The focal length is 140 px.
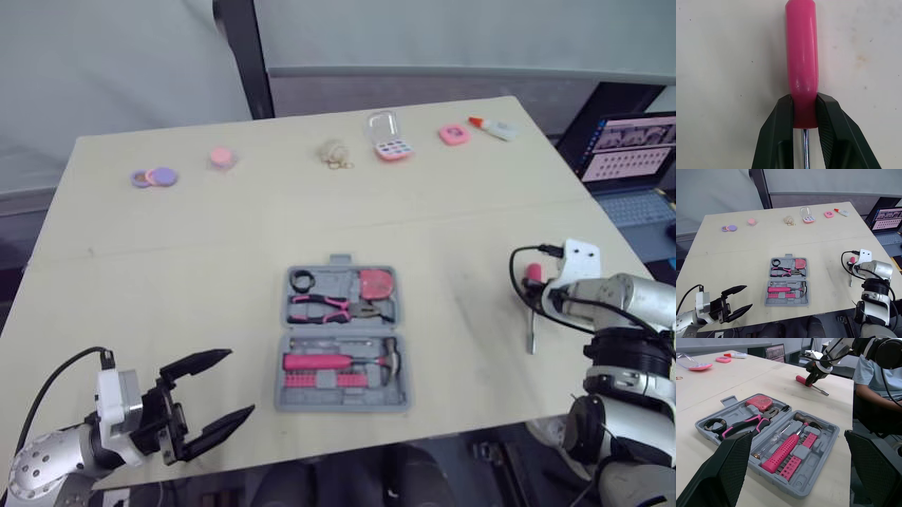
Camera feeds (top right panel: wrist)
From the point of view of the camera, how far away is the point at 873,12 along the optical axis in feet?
0.355

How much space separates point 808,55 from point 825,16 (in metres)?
0.044

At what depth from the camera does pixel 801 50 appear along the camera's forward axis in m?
0.086

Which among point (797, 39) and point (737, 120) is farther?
point (737, 120)

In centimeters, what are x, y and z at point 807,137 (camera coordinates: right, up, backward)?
(1.2, -3.5, -9.3)

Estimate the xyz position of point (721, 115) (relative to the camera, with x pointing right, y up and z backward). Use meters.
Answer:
(-0.055, -0.024, -0.110)

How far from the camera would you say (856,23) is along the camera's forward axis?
4.24 inches

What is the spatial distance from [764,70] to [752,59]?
0.013 meters

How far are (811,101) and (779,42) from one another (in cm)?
5.3

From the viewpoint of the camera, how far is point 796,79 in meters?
0.087

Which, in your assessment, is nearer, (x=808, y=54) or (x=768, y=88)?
(x=808, y=54)

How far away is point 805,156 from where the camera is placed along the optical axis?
3.65 inches

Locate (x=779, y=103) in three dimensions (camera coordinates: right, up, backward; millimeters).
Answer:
(-6, -10, -79)

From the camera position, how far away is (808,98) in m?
0.087

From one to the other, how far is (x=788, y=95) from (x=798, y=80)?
1.2cm

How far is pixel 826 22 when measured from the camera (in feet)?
0.348

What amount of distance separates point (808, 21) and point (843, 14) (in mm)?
41

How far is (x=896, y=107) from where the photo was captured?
4.36 inches

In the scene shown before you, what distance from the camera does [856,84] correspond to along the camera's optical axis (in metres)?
0.109

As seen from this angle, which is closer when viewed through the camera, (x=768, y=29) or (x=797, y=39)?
(x=797, y=39)

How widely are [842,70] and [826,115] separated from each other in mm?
54
